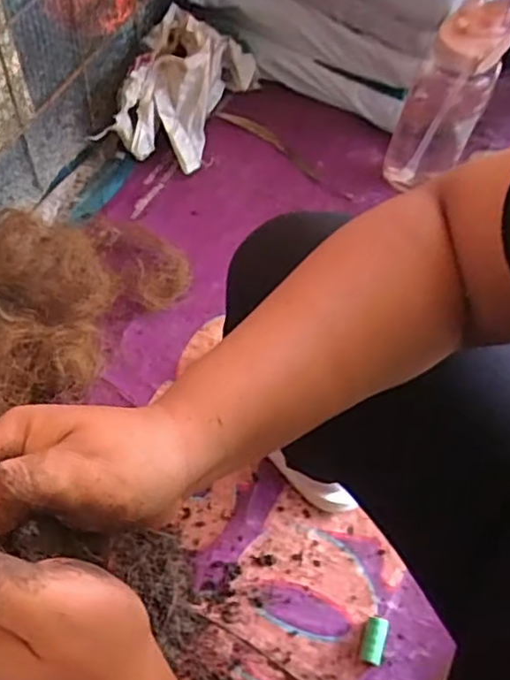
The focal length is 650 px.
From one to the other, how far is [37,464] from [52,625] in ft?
0.195

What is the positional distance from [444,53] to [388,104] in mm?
221

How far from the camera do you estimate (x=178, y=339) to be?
97.8 cm

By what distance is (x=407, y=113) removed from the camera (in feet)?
3.567

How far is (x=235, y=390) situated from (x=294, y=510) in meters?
0.584

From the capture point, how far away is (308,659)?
2.517 ft

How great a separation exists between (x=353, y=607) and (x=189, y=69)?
0.807 meters

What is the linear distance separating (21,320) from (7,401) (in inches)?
4.48

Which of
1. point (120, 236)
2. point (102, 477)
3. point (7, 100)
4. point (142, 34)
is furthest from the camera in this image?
point (142, 34)

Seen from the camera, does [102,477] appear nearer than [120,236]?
Yes

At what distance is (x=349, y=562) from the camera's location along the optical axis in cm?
83.6

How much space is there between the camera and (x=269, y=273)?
51.3 centimetres

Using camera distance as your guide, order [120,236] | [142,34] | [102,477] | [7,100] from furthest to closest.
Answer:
1. [142,34]
2. [120,236]
3. [7,100]
4. [102,477]

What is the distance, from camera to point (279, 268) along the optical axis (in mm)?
512

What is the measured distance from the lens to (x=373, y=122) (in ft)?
4.037

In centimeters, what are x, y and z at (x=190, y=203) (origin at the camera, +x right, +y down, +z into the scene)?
(-11.3, -22.3, 109.1)

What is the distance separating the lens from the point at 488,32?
0.914 meters

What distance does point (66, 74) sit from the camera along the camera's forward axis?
991 millimetres

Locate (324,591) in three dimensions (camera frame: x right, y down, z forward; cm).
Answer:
(8.1, 31.1, 81.3)

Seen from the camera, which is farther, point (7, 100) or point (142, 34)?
point (142, 34)

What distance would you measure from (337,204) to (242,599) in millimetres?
657

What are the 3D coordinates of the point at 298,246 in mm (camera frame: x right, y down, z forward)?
(29, -70, 514)

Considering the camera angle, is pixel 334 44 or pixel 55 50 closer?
pixel 55 50
